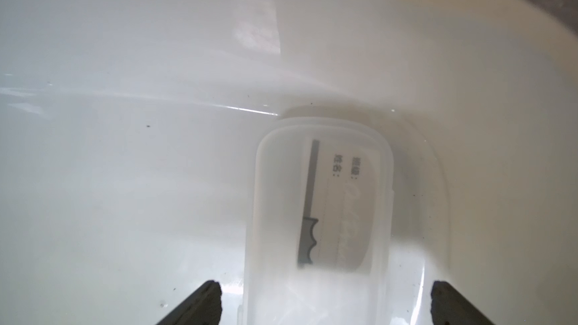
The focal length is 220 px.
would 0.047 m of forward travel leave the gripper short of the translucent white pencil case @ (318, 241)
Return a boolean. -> False
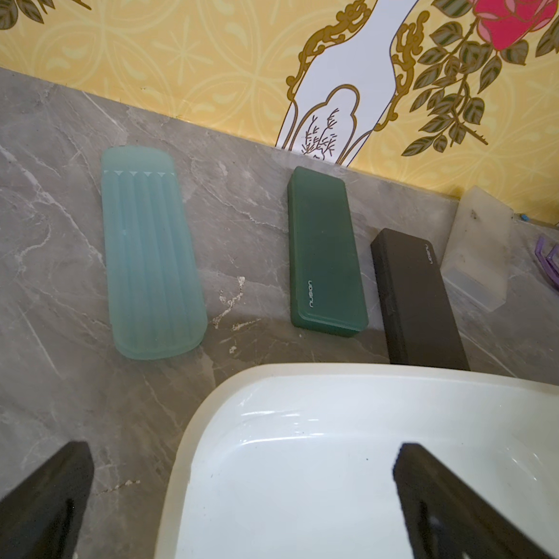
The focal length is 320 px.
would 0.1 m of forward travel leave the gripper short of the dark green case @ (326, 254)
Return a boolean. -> True
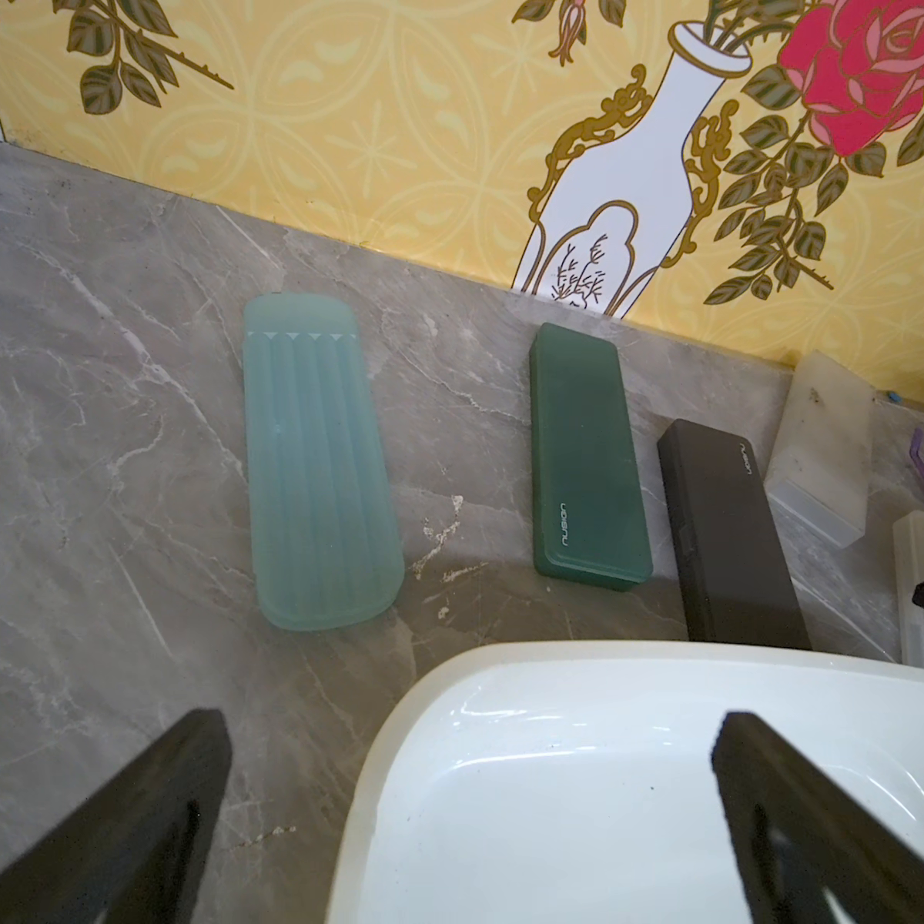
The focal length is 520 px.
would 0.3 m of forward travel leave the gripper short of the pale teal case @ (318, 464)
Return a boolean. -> False
